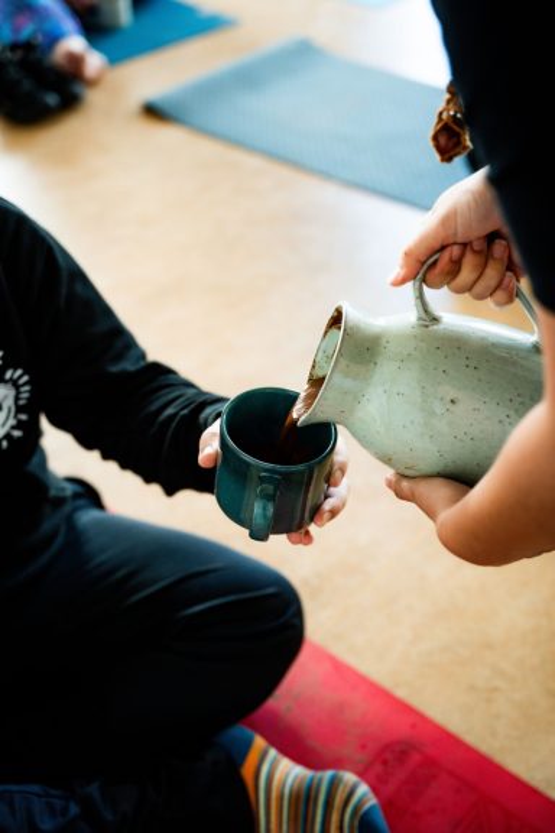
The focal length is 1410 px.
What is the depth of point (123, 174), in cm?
281.2
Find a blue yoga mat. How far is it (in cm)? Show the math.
Pixel: (324, 117)
Edge pixels: (151, 100), (469, 167)
Size in pixels = √((469 − 151)² + (167 − 100)²) = 325 px
True size ≈ 70.1 cm
Distance from the camera = focal length × true size ÷ size in pixels = 1410 × 70.1 ÷ 325 = 304.1 cm
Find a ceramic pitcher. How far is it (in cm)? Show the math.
Pixel: (425, 385)
Edge pixels: (307, 382), (541, 391)
Size in pixels = √((541 − 307)² + (391 − 382)²) = 234 px
True size ≈ 18.9 cm
Distance from the camera = focal length × true size ÷ size in pixels = 1410 × 18.9 ÷ 234 = 113.9 cm
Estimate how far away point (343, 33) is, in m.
3.580
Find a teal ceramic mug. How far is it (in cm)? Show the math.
Pixel: (270, 464)
Edge pixels: (265, 388), (278, 534)
Size in pixels = √((278 − 265)² + (534 − 388)²) = 147 px
True size ≈ 12.6 cm
Distance from the camera = focal length × true size ÷ size in pixels = 1410 × 12.6 ÷ 147 = 120.9 cm
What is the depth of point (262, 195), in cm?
272.3
